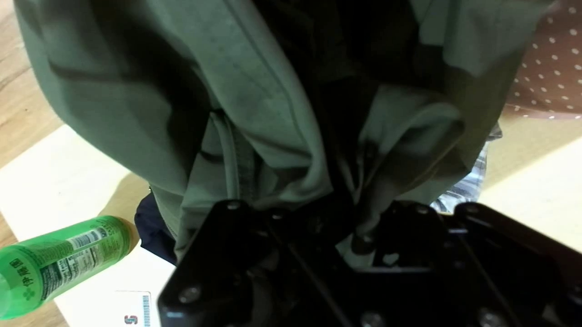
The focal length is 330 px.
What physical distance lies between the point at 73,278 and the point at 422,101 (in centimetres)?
38.4

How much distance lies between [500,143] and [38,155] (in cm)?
60.8

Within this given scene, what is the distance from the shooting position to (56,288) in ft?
1.083

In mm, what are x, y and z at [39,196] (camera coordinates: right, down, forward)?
(-358, 46, 470)

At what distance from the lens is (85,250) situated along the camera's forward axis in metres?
0.372

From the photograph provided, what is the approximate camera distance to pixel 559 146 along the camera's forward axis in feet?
1.283

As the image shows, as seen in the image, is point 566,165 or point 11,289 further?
point 566,165

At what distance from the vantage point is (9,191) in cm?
47.5

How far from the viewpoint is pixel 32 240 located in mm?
336

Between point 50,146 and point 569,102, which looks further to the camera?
point 50,146

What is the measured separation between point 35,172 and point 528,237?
1.861ft

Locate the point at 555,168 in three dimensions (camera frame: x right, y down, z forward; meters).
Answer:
(0.309, 0.005, 0.393)

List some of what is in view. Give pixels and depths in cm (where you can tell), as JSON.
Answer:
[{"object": "white card", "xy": [136, 314]}, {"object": "green bottle", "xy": [68, 263], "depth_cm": 34.5}, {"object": "garment", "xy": [127, 100]}]

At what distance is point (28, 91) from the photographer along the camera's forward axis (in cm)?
96.2

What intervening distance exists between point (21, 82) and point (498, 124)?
1.189 m

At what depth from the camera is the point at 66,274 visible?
34.0 cm

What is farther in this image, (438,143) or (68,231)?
(68,231)

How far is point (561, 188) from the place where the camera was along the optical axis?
393 millimetres
